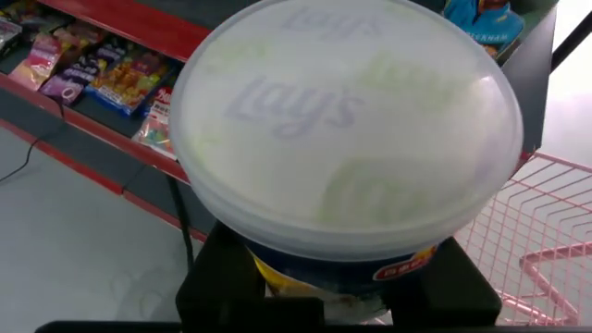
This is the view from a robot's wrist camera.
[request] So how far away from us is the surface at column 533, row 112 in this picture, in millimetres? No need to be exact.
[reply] The depth is 261 mm.
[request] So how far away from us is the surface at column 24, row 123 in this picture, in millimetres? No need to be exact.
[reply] The depth is 1226 mm.
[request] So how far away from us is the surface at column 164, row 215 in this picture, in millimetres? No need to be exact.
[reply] The depth is 1063 mm.
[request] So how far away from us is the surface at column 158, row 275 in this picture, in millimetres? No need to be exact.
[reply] The depth is 1062 mm.
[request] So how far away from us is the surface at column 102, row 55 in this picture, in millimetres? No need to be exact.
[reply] The depth is 845 mm.
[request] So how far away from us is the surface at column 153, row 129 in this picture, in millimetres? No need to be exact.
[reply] The depth is 719 mm.
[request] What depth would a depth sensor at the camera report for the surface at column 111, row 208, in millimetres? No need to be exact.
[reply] Maybe 1160 mm.
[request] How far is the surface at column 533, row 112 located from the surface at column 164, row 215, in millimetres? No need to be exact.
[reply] Roughly 1058 mm.
